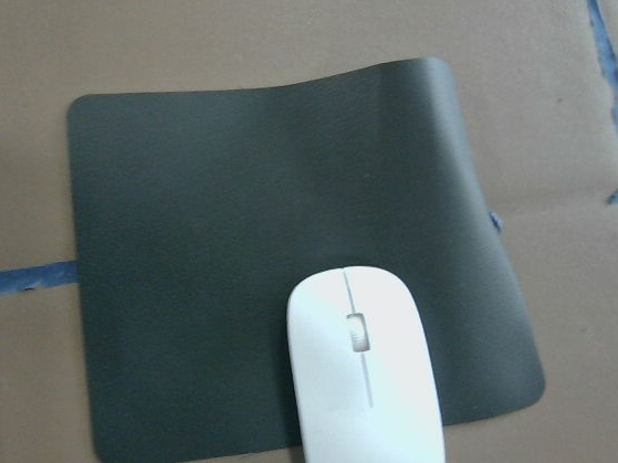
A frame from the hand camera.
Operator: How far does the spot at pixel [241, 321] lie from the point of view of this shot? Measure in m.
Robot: 0.229 m.
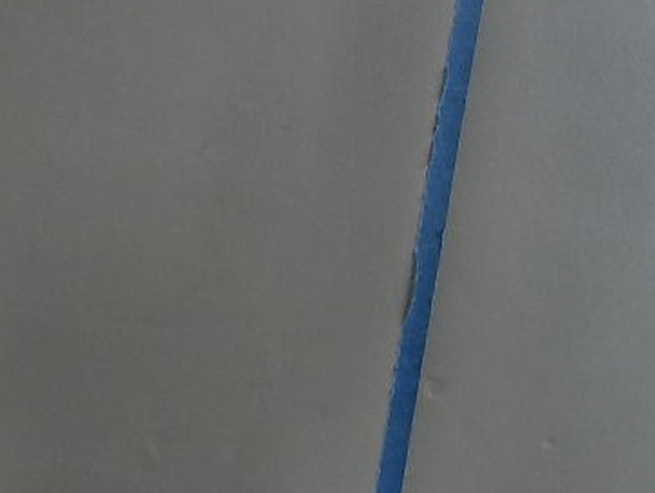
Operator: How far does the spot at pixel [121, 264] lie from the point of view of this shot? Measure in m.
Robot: 0.332 m.
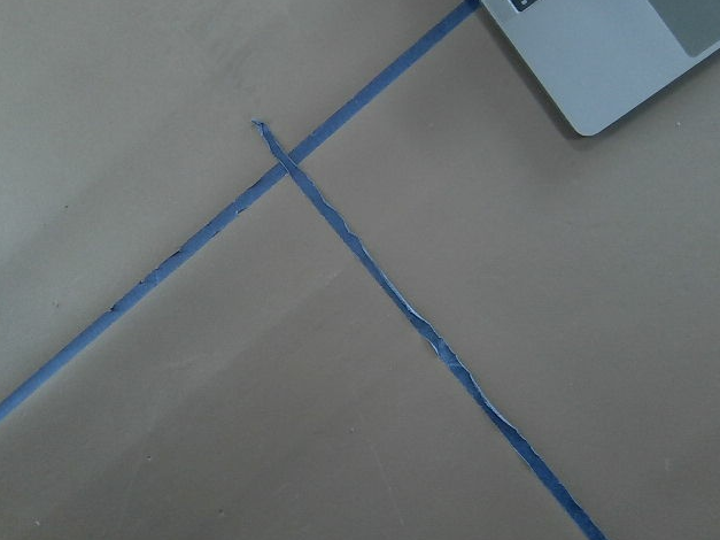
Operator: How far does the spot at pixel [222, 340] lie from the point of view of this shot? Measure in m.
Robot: 0.377 m.
